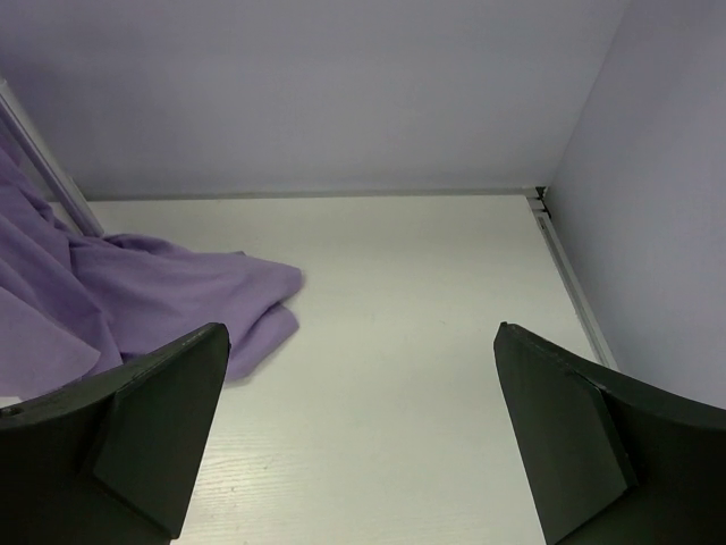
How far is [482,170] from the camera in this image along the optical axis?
72.3 cm

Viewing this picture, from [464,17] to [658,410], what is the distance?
584 mm

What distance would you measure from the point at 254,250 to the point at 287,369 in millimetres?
197

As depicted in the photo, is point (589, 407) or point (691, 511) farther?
point (589, 407)

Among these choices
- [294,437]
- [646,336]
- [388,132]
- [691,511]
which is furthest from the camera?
[388,132]

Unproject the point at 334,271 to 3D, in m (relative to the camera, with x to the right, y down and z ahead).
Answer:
(-0.034, 0.002, 0.616)

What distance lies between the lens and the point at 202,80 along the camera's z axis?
0.593 meters

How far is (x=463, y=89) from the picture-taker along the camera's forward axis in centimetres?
61.6

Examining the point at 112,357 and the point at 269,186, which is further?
the point at 269,186

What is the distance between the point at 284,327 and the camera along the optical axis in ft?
1.812

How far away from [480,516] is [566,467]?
0.386 m

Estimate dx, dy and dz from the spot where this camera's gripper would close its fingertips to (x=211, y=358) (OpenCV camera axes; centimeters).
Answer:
(-4.5, 0.6, -1.3)

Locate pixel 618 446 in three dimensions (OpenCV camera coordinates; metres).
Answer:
(0.046, 0.031, 0.078)

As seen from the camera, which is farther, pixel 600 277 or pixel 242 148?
pixel 242 148

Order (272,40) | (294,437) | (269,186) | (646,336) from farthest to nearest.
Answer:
(269,186) → (272,40) → (646,336) → (294,437)

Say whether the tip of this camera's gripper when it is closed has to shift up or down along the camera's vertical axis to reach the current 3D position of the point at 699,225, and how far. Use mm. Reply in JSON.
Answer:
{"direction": "up", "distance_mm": 66}

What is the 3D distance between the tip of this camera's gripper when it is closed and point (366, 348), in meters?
0.397

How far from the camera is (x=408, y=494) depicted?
17.14 inches

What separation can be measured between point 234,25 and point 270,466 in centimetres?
51.0

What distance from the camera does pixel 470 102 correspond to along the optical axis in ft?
2.072

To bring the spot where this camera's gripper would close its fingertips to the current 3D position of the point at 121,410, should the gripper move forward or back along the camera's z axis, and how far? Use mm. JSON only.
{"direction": "back", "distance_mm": 63}

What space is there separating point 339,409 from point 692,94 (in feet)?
1.606

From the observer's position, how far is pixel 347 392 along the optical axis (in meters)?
0.502

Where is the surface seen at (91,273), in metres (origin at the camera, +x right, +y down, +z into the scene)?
(-0.340, 0.003, 0.562)

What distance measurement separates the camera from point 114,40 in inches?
21.64

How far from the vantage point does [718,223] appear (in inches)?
16.51

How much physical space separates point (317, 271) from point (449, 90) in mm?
311
